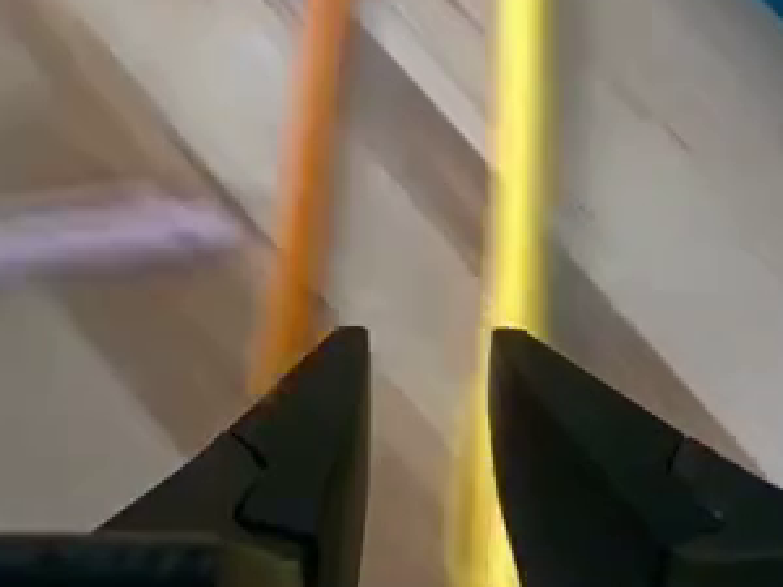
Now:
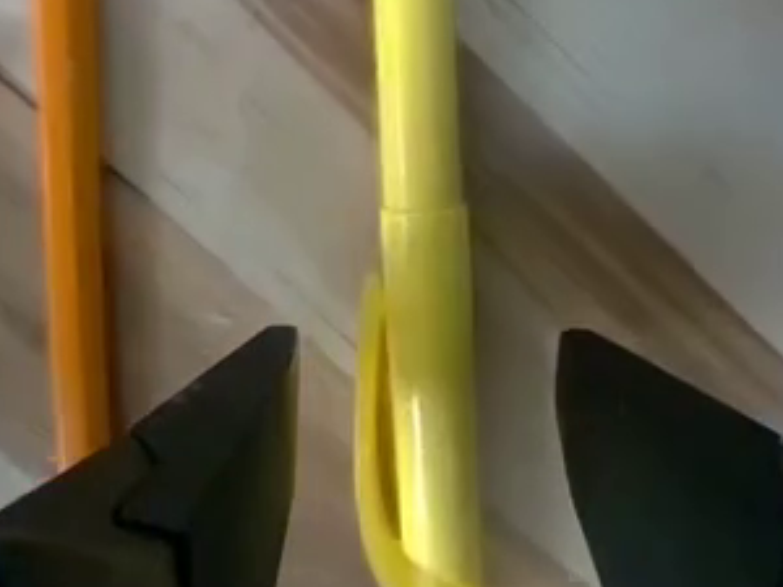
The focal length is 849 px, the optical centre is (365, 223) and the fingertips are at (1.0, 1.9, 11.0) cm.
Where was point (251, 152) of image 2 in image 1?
[404, 290]
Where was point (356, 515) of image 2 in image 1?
[443, 554]
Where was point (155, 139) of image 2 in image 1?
[344, 277]
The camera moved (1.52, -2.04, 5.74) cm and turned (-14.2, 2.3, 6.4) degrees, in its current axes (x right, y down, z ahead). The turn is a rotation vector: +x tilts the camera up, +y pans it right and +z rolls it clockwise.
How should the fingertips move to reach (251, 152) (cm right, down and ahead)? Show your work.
In image 1: (404, 290)
Lens distortion: small
Corrected for the turn = (404, 290) rotated by (14.2, -2.3, -6.4) degrees = (365, 76)
Shift in x = 365 − 251 = 114 px
Pixels from centre = 365 − 365 = 0 px
Depth = (focal length × move right − pixels from centre × move ahead) ÷ shift = (849 × 1.52 − 0 × 5.74) ÷ 114 = (1290.48 − 0) ÷ 114 = 1290.48 ÷ 114 = 11.3 cm
Right of the camera = (x − centre x) × depth ÷ focal length = (251 − 365) × 11.3 ÷ 849 = -1.5 cm
Down from the camera = (y − centre y) × depth ÷ focal length = (152 − 223) × 11.3 ÷ 849 = -0.9 cm
Offset = (right, down, depth) − fingertips = (-1.5, -0.9, 11.3) − (1.0, 1.9, 11.0) = (-2.5, -2.8, 0.3) cm
Between the fingers? no
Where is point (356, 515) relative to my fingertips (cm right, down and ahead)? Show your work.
In image 1: (443, 554)
Lens distortion: small
Corrected for the turn = (443, 554) rotated by (14.2, -2.3, -6.4) degrees = (428, 320)
Shift in y = 320 − 515 = -195 px
Pixels from centre = 320 − 223 = 97 px
Depth = (focal length × move down − pixels from centre × move ahead) ÷ shift = (849 × (-2.04) − 97 × 5.74) ÷ (-195) = (-1731.96 − 556.78) ÷ (-195) = -2288.74 ÷ (-195) = 11.7 cm
Right of the camera = (x − centre x) × depth ÷ focal length = (356 − 365) × 11.7 ÷ 849 = -0.1 cm
Down from the camera = (y − centre y) × depth ÷ focal length = (515 − 223) × 11.7 ÷ 849 = 4.0 cm
Offset = (right, down, depth) − fingertips = (-0.1, 4.0, 11.7) − (1.0, 1.9, 11.0) = (-1.1, 2.1, 0.7) cm
Between the fingers? no
